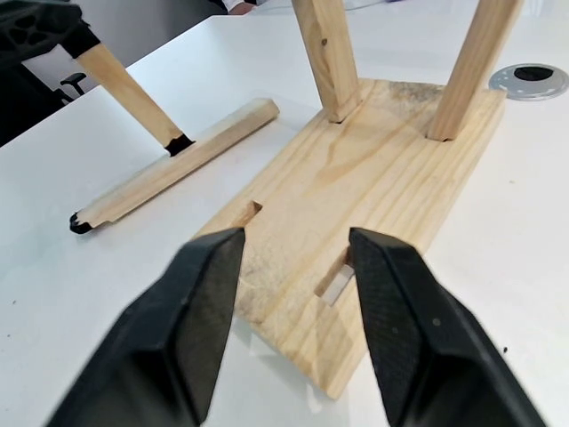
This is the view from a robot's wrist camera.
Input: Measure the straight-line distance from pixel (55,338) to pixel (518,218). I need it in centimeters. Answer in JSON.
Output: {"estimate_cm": 33.3}
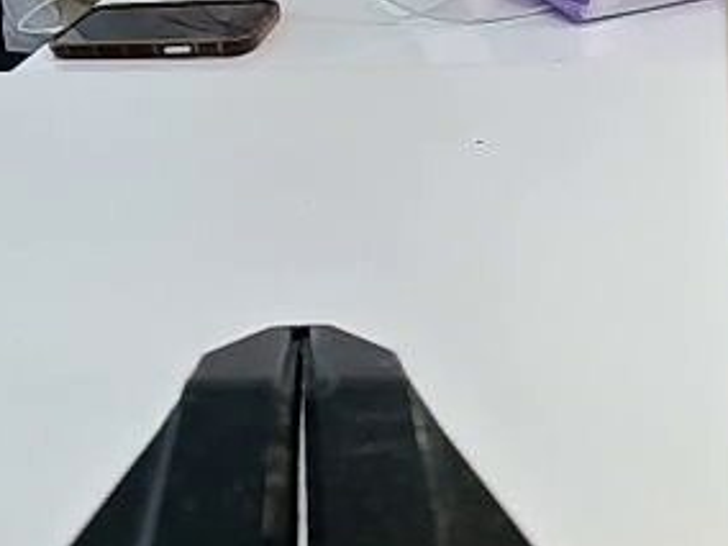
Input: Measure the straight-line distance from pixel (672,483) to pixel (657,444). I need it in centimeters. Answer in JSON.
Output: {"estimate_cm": 1.3}
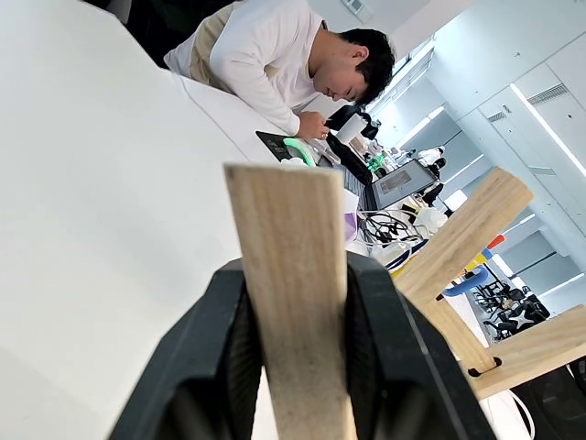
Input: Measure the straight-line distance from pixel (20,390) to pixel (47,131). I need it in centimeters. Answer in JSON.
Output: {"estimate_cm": 21.2}
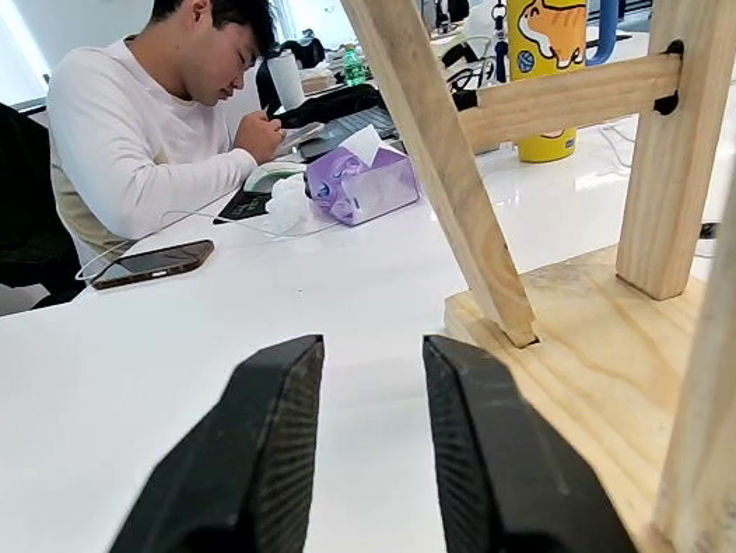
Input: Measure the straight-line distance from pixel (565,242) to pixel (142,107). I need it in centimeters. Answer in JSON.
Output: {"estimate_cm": 78.4}
